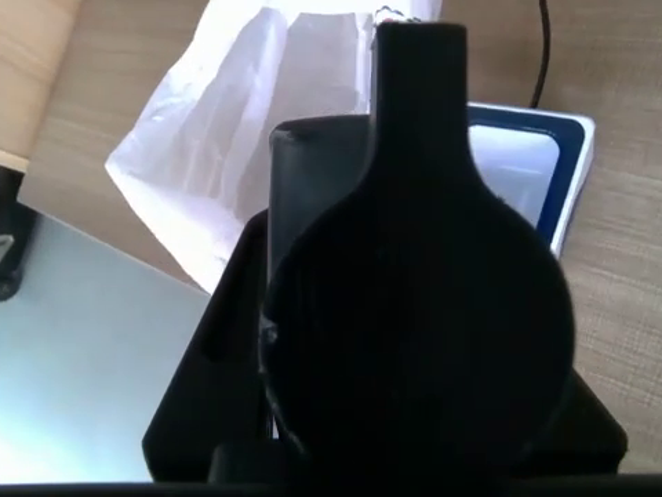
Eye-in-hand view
Question: What's the depth of the bag located at x=243, y=152 in this frame (centimetres)? Tell me briefly.
Answer: The bag located at x=243, y=152 lies at roughly 44.6 centimetres from the camera.

Question: What's the distance from my viewpoint to the scanner located at x=531, y=173 (centimetres)? Tell me briefly.
Answer: The camera sees the scanner located at x=531, y=173 at a depth of 28.7 centimetres.

Question: Based on this photo, what's the distance between pixel x=640, y=329 and the bag located at x=243, y=152 (centimetres)? Tell me briefly.
Answer: The direct distance between pixel x=640, y=329 and the bag located at x=243, y=152 works out to 35.6 centimetres.

Question: In this picture, how far from the camera is pixel x=232, y=130 (centimetres)? Tell me briefly.
Answer: Along the camera's viewing axis, pixel x=232, y=130 is 44.4 centimetres out.

Question: Depth reading at pixel x=102, y=395 (centimetres)? Tell me briefly.
Answer: The z-distance from the camera to pixel x=102, y=395 is 157.4 centimetres.

Question: As seen in the photo, which lies farther from the camera: pixel x=502, y=72 or pixel x=640, y=329? Tell me briefly.
Answer: In this photo, of pixel x=502, y=72 and pixel x=640, y=329, the more distant one is pixel x=502, y=72.

